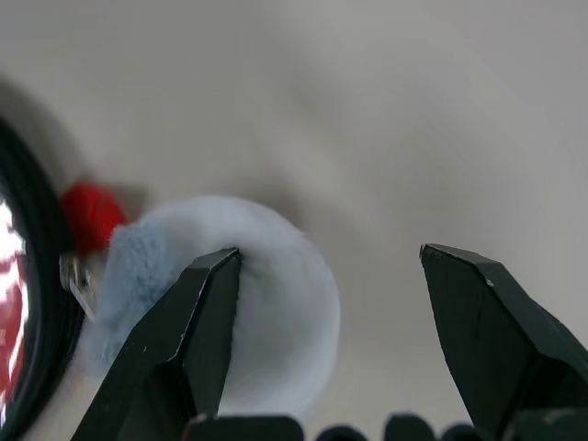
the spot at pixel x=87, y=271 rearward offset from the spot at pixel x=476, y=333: 4.8cm
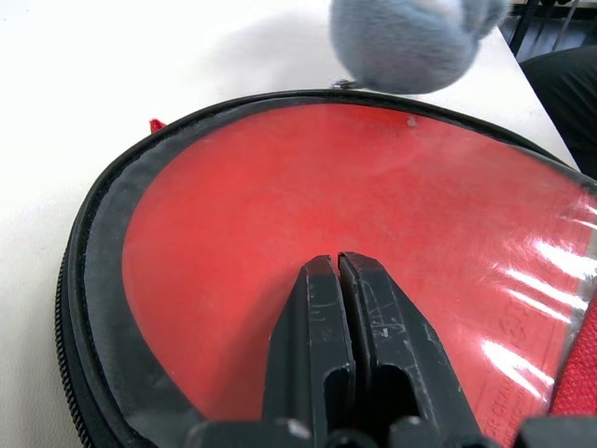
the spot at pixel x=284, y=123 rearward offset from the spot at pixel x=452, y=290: 4.7cm
